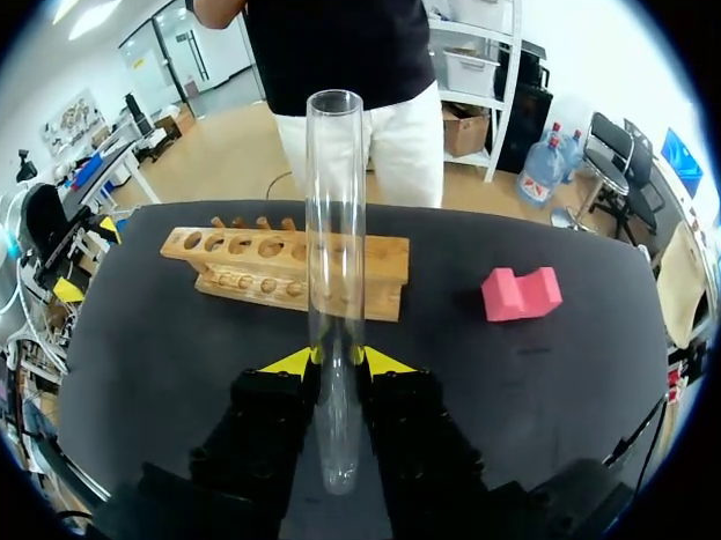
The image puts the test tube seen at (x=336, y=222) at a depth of 89 millimeters.
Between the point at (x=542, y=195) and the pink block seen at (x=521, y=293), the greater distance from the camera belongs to the point at (x=542, y=195).
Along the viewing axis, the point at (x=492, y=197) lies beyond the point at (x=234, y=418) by 1295 millimeters.
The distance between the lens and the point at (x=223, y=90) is 3180 millimeters.
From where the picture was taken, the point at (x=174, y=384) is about 197 millimeters away.
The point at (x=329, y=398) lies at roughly 91 millimeters from the camera.
